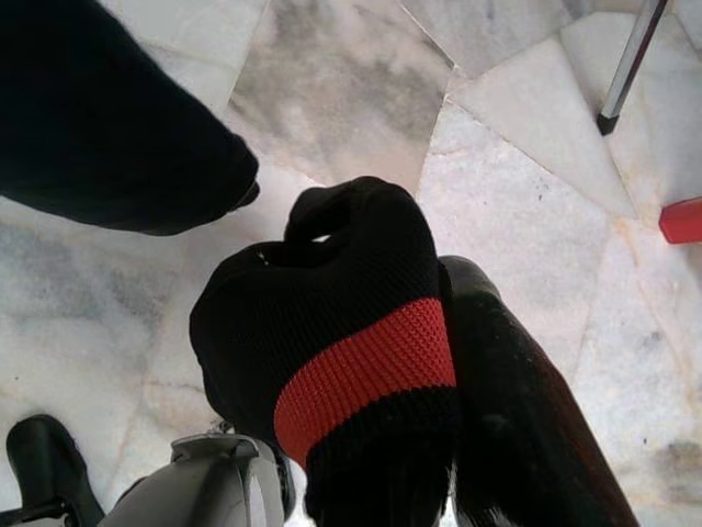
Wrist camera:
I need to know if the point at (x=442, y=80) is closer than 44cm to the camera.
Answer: no
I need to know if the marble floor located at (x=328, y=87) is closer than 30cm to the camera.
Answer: no
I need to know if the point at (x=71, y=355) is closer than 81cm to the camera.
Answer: yes
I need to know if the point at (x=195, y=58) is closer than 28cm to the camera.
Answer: no
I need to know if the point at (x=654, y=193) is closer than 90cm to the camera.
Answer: yes
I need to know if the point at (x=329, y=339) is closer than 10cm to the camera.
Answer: yes
